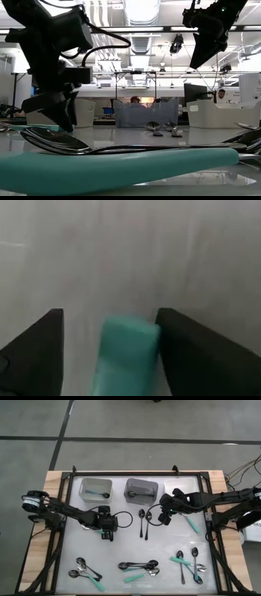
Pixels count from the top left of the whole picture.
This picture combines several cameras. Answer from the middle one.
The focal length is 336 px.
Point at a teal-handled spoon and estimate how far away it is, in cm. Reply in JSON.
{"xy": [121, 380], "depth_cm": 9.1}
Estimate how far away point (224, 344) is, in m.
0.078
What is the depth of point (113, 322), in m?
0.092
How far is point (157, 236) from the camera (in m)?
0.096
